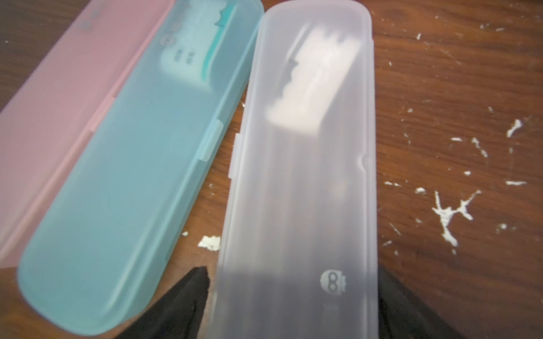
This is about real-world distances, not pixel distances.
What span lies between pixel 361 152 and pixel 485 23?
147 mm

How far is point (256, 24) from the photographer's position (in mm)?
147

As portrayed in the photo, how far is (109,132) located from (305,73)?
0.457 ft

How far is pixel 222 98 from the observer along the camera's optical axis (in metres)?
0.130

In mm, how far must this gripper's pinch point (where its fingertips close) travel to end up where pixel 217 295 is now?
34

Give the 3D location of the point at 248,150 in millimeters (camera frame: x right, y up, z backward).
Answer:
(-18, 11, -116)

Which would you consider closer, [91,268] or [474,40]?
[91,268]

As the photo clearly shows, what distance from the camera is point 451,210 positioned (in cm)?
10.8

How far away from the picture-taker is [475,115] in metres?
0.122

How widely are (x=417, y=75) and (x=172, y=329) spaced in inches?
7.59

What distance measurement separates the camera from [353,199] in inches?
3.95

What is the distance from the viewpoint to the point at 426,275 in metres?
0.101

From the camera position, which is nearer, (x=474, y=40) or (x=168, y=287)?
(x=168, y=287)

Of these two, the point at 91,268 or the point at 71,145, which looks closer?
the point at 91,268

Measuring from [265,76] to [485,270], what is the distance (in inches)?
6.39

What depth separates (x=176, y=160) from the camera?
0.389ft

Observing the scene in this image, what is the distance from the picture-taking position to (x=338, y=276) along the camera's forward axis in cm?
9.2

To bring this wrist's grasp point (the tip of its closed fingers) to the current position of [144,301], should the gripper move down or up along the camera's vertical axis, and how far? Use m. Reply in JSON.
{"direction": "down", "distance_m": 0.021}

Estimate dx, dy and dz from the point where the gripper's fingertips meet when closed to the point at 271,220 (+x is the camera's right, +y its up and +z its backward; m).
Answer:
(-0.004, 0.025, -0.008)

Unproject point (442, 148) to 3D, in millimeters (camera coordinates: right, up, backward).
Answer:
(103, 13, -119)

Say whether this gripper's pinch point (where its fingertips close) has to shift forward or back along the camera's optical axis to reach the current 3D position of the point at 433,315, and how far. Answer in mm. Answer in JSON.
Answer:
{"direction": "back", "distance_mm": 36}

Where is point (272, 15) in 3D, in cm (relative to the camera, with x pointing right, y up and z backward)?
(-0.4, 10.9, -14.4)

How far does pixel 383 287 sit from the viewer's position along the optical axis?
0.079 m

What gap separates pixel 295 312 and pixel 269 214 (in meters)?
0.045

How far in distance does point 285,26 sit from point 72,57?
18.1cm
